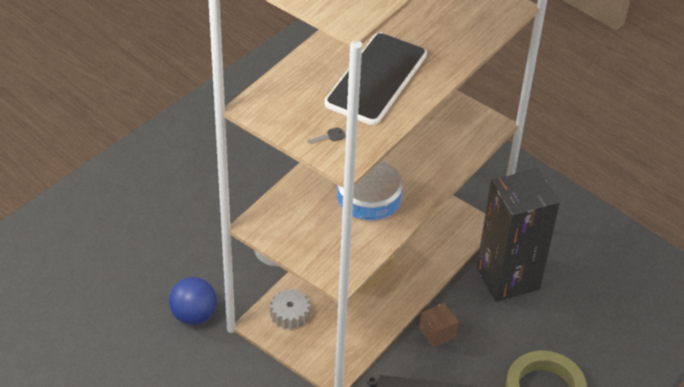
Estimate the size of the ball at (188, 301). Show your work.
True span ≈ 6.5 cm
Endpoints: (168, 301), (216, 301)
Apparent span = 216 - 168 = 48 px
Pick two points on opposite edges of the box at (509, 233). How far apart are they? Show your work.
True span ≈ 9.7 cm
Endpoints: (482, 229), (550, 240)
Apparent span = √((550 - 482)² + (240 - 229)²) = 69 px
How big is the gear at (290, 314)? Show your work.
True span ≈ 5.7 cm
Endpoints: (290, 290), (290, 330)
Apparent span = 330 - 290 = 40 px
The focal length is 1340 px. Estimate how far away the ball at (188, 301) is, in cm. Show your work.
Distance from the camera = focal length · true span / apparent span = 1340 · 6.5 / 48 = 181.5 cm
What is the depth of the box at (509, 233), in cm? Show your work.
Distance from the camera = focal length · true span / apparent span = 1340 · 9.7 / 69 = 188.4 cm
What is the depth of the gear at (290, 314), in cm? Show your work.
Distance from the camera = focal length · true span / apparent span = 1340 · 5.7 / 40 = 190.9 cm
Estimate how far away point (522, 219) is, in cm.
180.5
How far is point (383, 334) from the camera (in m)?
1.88
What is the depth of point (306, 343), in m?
1.87
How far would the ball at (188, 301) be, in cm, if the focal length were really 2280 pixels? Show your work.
Distance from the camera = focal length · true span / apparent span = 2280 · 6.5 / 48 = 308.8 cm
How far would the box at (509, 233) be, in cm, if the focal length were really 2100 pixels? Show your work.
Distance from the camera = focal length · true span / apparent span = 2100 · 9.7 / 69 = 295.2 cm
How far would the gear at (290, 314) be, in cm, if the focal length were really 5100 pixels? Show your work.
Distance from the camera = focal length · true span / apparent span = 5100 · 5.7 / 40 = 726.8 cm
